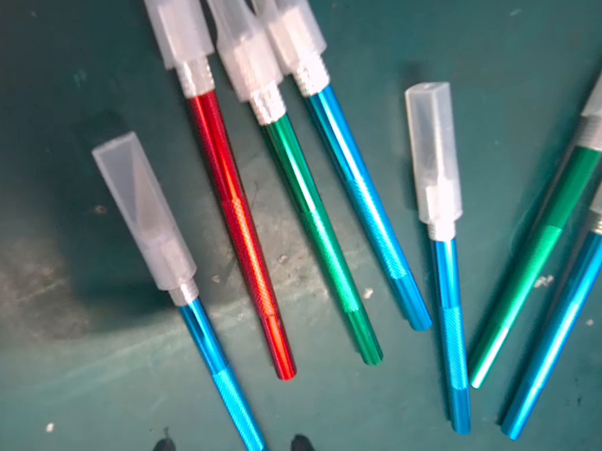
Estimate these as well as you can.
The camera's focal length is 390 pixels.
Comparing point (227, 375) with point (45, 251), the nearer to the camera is point (45, 251).
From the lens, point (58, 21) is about 0.08 m away.
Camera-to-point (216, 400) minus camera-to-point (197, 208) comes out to 0.03 m.
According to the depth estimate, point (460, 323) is 0.16 m from the camera.
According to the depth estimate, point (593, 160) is 0.15 m from the camera.
